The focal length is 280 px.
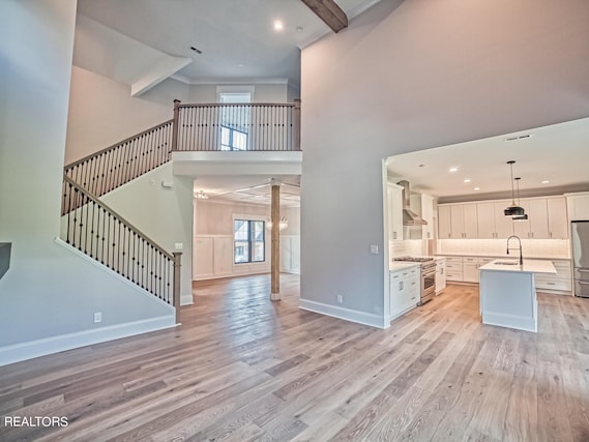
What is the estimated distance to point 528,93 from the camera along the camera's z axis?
124 inches

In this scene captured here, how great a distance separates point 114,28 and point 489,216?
32.4ft

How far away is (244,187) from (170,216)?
7.04 ft

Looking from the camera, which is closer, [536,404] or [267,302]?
[536,404]

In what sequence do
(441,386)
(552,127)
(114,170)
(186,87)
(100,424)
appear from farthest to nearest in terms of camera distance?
(186,87), (114,170), (552,127), (441,386), (100,424)

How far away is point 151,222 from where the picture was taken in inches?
228

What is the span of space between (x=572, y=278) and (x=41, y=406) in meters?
9.34

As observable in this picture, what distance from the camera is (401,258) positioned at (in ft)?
20.8

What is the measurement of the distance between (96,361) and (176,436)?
189 cm

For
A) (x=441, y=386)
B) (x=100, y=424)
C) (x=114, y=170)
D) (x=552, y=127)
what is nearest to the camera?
(x=100, y=424)

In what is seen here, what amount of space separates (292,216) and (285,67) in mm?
6251

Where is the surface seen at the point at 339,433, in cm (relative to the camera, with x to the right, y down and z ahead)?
(33, 154, 204)

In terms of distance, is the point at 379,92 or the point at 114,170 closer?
the point at 379,92

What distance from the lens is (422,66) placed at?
4.06 metres

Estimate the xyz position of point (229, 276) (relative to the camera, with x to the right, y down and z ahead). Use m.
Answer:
(-2.26, 1.95, 9.99)

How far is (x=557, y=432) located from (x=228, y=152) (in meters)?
5.93

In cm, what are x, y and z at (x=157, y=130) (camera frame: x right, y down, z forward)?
(-311, -206, 660)

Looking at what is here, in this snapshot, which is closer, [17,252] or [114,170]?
[17,252]

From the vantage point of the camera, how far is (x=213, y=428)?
213 centimetres

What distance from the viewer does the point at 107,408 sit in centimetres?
241

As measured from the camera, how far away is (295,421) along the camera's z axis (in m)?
2.18

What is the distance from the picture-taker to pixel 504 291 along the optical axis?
172 inches

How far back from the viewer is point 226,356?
11.1ft
